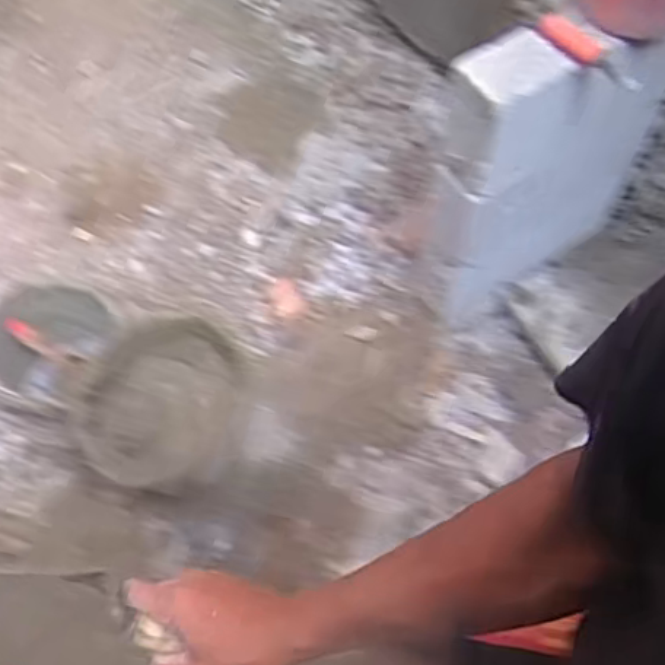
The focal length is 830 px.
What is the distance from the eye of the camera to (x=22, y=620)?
1257 millimetres

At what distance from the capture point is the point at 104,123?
1744mm

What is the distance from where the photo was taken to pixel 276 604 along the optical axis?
0.59 m

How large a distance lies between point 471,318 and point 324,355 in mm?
292

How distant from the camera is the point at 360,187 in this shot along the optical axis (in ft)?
5.47

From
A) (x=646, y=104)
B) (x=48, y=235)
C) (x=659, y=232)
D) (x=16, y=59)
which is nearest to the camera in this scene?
(x=646, y=104)

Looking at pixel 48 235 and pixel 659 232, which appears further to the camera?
pixel 48 235

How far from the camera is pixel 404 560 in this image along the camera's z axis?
0.56 metres

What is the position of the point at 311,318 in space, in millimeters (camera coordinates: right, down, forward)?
(-40, -26, 1550)

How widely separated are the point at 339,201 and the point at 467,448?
0.56m

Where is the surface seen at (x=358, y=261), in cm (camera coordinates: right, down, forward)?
(5.0, -13.8, 160.9)

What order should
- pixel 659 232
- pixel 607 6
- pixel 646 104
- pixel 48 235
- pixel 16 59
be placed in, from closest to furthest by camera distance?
pixel 607 6 → pixel 646 104 → pixel 659 232 → pixel 48 235 → pixel 16 59

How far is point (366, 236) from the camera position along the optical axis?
1.63 meters

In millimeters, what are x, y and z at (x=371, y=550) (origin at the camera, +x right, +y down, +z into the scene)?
(65, 367, 1399)

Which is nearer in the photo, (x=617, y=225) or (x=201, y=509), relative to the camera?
(x=201, y=509)

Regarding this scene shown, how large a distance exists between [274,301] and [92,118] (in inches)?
23.25

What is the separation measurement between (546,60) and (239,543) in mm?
871

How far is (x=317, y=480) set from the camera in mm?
1429

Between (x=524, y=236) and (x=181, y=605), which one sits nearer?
(x=181, y=605)

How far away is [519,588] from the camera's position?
0.51m

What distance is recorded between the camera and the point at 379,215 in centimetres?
164.9

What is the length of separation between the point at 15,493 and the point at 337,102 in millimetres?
1007

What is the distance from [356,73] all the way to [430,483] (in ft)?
2.96
